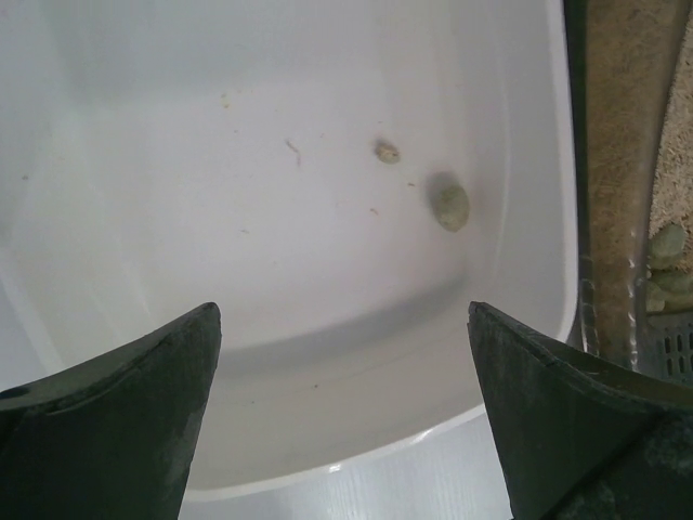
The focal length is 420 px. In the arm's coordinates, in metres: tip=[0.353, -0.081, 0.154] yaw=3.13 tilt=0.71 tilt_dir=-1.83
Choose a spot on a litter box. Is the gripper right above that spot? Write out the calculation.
Litter box: at (188, 159)
Where the gripper would land: (303, 250)
Offset right in the image ≈ -0.068 m
Offset up in the image ≈ 0.059 m
Image right, in the arm's axes = (cos(yaw), sin(yaw)) = (cos(3.13), sin(3.13)) = (-1.000, 0.012)
Image up, in the arm's axes = (-sin(yaw), cos(yaw)) = (-0.012, -1.000)
Move = offset right × image right + offset up × image up = -0.068 × (-1.000, 0.012) + 0.059 × (-0.012, -1.000) = (0.067, -0.060) m
Target = tip + move = (0.353, -0.081) + (0.067, -0.060) = (0.420, -0.141) m
Length of the move = √(0.067² + (-0.060)²) = 0.090 m
Lined up (within 0.02 m)? 0.090 ≥ 0.02, so no
